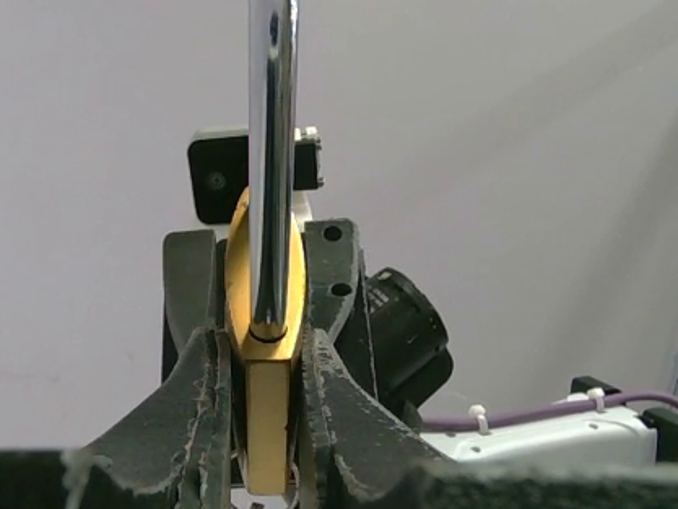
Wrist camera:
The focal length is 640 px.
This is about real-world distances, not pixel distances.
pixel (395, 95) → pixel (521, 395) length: 378 mm
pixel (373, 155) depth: 718 mm
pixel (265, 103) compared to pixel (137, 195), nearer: pixel (265, 103)
